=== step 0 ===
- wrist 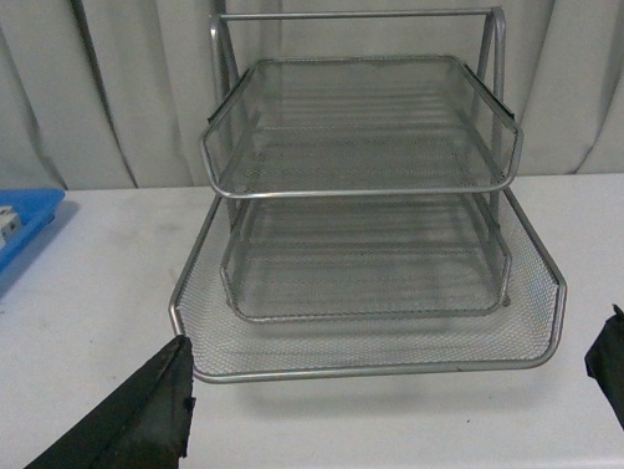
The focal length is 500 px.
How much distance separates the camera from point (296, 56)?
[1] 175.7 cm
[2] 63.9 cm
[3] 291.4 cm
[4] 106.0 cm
[2] 63.9 cm
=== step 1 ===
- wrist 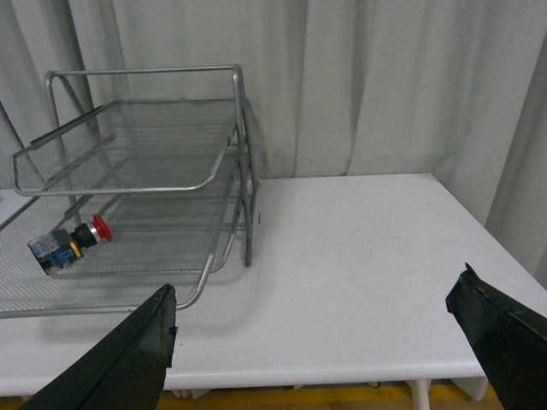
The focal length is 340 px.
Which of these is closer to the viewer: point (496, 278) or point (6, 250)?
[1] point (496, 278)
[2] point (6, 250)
[2] point (6, 250)
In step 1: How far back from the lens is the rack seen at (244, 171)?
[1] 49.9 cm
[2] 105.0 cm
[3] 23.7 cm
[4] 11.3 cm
[1] 49.9 cm
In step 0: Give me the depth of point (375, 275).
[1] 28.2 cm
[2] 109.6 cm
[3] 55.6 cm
[3] 55.6 cm
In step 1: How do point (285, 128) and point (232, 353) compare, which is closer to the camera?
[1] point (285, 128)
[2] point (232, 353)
[2] point (232, 353)
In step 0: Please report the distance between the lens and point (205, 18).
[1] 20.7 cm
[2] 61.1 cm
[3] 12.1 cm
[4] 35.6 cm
[2] 61.1 cm
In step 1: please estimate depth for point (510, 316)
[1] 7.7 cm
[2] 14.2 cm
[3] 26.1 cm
[1] 7.7 cm
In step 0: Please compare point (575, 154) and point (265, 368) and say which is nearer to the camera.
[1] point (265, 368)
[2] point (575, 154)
[1] point (265, 368)
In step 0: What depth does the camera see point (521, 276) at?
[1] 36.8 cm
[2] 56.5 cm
[1] 36.8 cm
